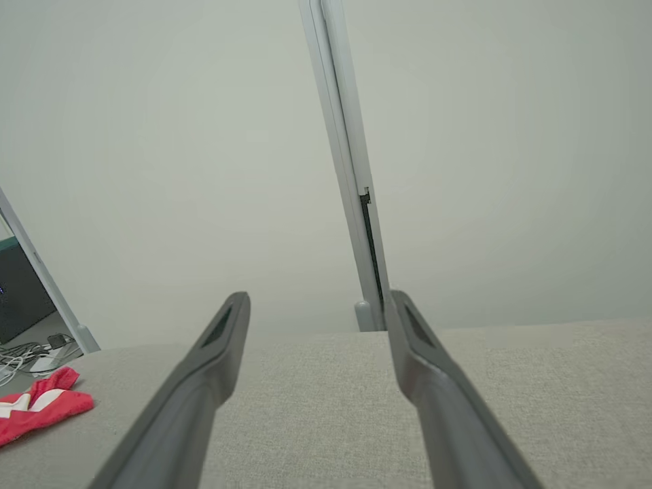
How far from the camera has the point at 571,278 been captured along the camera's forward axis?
64.8cm

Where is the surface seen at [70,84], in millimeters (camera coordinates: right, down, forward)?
(-579, -363, 745)

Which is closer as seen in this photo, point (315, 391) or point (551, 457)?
point (551, 457)

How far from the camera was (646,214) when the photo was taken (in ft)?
1.90

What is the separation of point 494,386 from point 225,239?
65.1cm

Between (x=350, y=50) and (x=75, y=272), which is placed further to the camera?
(x=75, y=272)

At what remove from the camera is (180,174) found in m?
0.77

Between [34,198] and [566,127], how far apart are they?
4.099ft

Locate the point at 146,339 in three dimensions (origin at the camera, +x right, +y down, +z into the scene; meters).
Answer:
(-0.563, 0.298, 0.998)

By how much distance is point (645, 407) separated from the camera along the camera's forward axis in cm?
26.0

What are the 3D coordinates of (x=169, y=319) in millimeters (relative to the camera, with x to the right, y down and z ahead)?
(-460, 220, 946)

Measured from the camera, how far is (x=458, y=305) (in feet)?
2.38

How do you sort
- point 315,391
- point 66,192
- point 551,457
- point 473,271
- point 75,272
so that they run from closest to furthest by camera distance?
point 551,457 < point 315,391 < point 473,271 < point 66,192 < point 75,272

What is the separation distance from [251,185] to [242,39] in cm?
26.9

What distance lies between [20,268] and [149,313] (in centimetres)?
137.5

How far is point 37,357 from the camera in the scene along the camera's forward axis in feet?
4.38

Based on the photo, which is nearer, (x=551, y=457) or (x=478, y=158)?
(x=551, y=457)

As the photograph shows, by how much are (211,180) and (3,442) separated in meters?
0.57

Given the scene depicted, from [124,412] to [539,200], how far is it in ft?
2.38

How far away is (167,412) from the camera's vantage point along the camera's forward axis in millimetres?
61

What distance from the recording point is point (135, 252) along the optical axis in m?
0.88

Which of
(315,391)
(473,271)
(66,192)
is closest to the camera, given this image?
(315,391)

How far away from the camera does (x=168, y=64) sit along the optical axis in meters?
0.68
